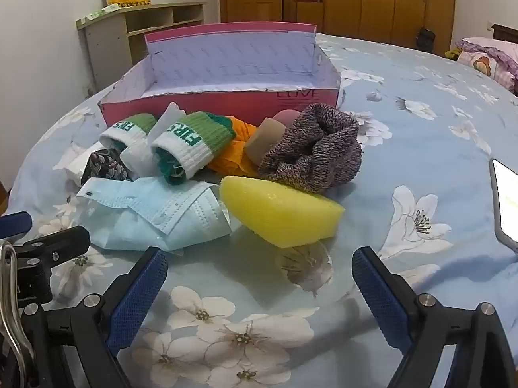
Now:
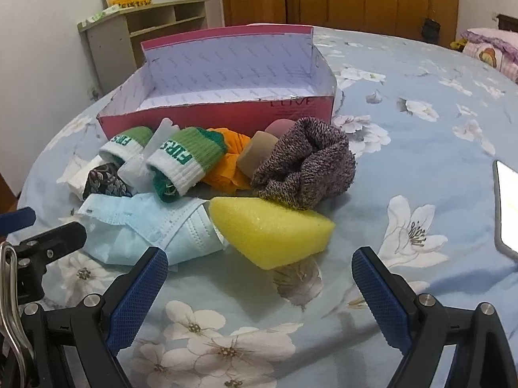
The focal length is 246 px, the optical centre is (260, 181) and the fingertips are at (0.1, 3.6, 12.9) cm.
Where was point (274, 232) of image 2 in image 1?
[290, 209]
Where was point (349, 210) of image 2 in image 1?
[355, 198]
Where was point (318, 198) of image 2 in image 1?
[329, 181]
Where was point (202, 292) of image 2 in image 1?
[207, 280]
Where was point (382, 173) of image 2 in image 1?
[385, 165]
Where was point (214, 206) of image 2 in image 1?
[226, 186]
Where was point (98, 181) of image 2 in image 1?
[98, 164]
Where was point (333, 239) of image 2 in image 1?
[340, 227]
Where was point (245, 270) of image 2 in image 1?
[254, 255]
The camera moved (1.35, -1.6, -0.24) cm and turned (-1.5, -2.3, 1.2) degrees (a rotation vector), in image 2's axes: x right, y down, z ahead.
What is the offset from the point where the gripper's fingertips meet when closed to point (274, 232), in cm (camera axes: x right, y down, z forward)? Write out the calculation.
Same point in image 1: (290, 209)
Lens distortion: small
Without the rotation = (290, 209) rotated by (1.5, 2.3, -1.2) degrees = (301, 202)
Shift in y = 202 - 232 = -30 px
Pixels from centre = 202 - 181 = 21 px
Depth = (focal length * move down - pixels from centre * move ahead) / shift = (246 * (-1.6) - 21 * (-0.24)) / (-30) = (-393.6 - (-5.04)) / (-30) = -388.56 / (-30) = 13.0 cm
Right of the camera = (x - centre x) * depth / focal length = (274 - 260) * 13.0 / 246 = 0.7 cm
Down from the camera = (y - centre y) * depth / focal length = (232 - 181) * 13.0 / 246 = 2.7 cm
Offset = (right, down, depth) - fingertips = (0.7, 2.7, 13.0) - (0.1, 3.6, 12.9) = (0.6, -0.9, 0.1) cm
Between the fingers? yes
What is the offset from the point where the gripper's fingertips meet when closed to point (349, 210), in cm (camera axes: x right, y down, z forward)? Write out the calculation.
Same point in image 1: (355, 198)
Lens distortion: small
Without the rotation = (355, 198) rotated by (1.5, 2.3, -1.2) degrees = (367, 190)
Shift in y = 190 - 210 = -20 px
Pixels from centre = 190 - 181 = 9 px
Depth = (focal length * move down - pixels from centre * move ahead) / shift = (246 * (-1.6) - 9 * (-0.24)) / (-20) = (-393.6 - (-2.16)) / (-20) = -391.44 / (-20) = 19.6 cm
Right of the camera ~ 7.5 cm
Down from the camera ~ 2.5 cm
Offset = (right, down, depth) - fingertips = (7.5, 2.5, 19.6) - (0.1, 3.6, 12.9) = (7.4, -1.1, 6.7) cm
Between the fingers? no
